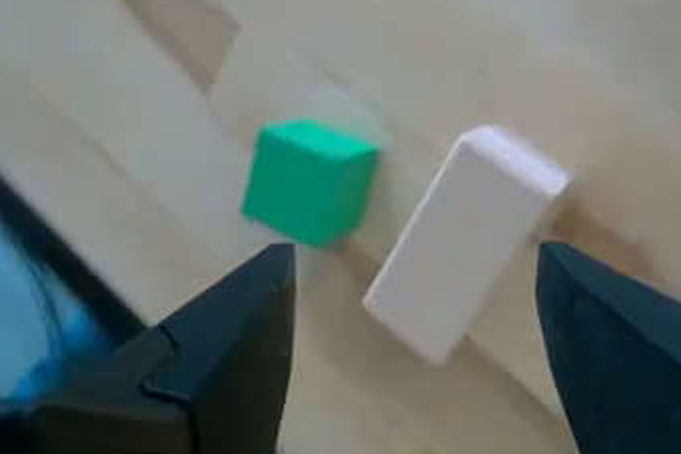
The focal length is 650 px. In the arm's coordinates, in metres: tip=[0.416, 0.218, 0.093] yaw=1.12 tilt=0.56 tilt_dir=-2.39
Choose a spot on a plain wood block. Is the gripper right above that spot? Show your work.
Plain wood block: pixel (498, 187)
Where the gripper would land: (533, 194)
Gap right in the picture ≈ -0.009 m
Gap up in the picture ≈ 0.001 m
Picture right, in the arm's axes = (cos(yaw), sin(yaw)) = (cos(1.12), sin(1.12)) = (0.436, 0.900)
Picture up, in the arm's axes = (-sin(yaw), cos(yaw)) = (-0.900, 0.436)
Move = gap right × picture right + gap up × picture up = -0.009 × (0.436, 0.900) + 0.001 × (-0.900, 0.436) = (-0.005, -0.008) m
New position = tip + move = (0.416, 0.218) + (-0.005, -0.008) = (0.411, 0.210) m
Distance to move = √((-0.005)² + (-0.008)²) = 0.009 m
Lined up (within 0.02 m)? 0.009 < 0.02, so yes
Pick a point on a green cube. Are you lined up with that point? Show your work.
Green cube: pixel (312, 163)
Where the gripper would land: (533, 194)
Gap right in the picture ≈ -0.066 m
Gap up in the picture ≈ 0.003 m
Picture right, in the arm's axes = (cos(yaw), sin(yaw)) = (cos(1.12), sin(1.12)) = (0.436, 0.900)
Picture up, in the arm's axes = (-sin(yaw), cos(yaw)) = (-0.900, 0.436)
Move = gap right × picture right + gap up × picture up = -0.066 × (0.436, 0.900) + 0.003 × (-0.900, 0.436) = (-0.031, -0.058) m
New position = tip + move = (0.416, 0.218) + (-0.031, -0.058) = (0.385, 0.160) m
Distance to move = √((-0.031)² + (-0.058)²) = 0.066 m
Lined up (within 0.02 m)? 0.066 ≥ 0.02, so no
